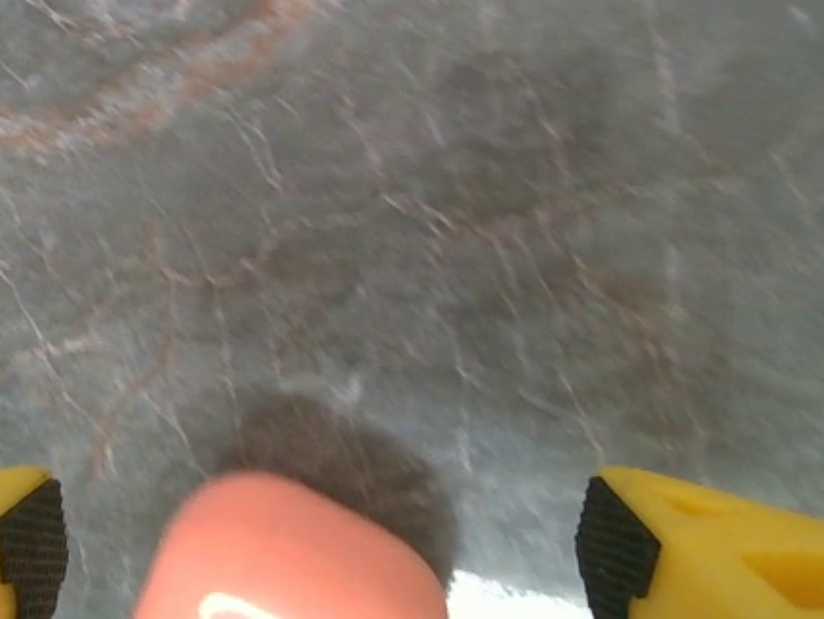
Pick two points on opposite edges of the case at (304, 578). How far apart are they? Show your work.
True size ~ 4.2 cm
Edges: (149, 578), (436, 578)
Apparent size = 436 - 149 = 287 px
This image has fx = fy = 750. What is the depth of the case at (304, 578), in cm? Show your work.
Distance from the camera = focal length * true size / apparent size = 750 * 4.2 / 287 = 11.0 cm
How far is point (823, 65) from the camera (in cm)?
9.5
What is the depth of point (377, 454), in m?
0.12
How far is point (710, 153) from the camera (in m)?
0.10
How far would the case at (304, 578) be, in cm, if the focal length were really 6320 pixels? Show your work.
Distance from the camera = focal length * true size / apparent size = 6320 * 4.2 / 287 = 92.5 cm
